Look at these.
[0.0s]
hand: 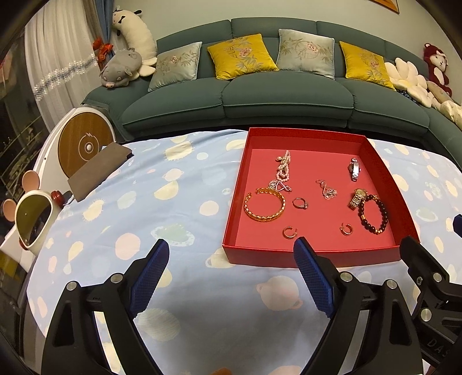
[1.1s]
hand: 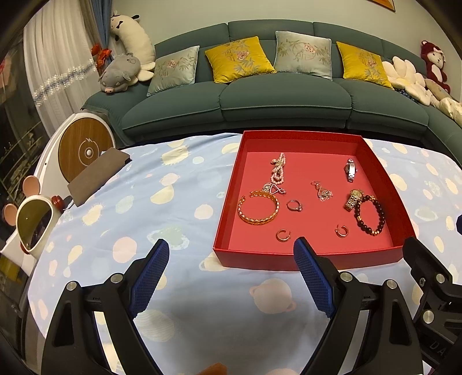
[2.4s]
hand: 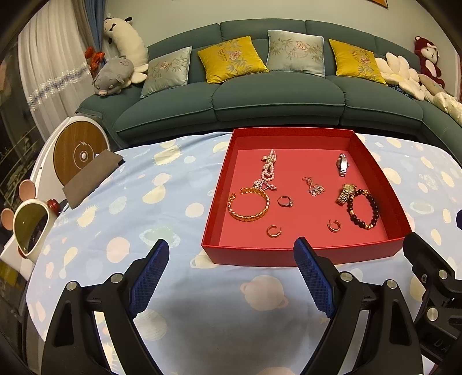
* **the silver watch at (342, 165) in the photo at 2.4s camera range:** 26cm
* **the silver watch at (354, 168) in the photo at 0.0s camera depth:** 26cm
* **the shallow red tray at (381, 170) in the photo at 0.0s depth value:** 22cm
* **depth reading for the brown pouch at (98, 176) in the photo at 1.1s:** 39cm
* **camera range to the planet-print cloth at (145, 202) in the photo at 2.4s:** 28cm
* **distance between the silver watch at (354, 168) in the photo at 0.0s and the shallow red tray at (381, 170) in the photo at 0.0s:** 5cm
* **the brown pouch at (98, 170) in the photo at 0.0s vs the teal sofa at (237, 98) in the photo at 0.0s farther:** The teal sofa
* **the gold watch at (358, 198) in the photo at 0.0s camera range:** 22cm
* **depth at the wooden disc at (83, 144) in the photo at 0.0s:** 75cm
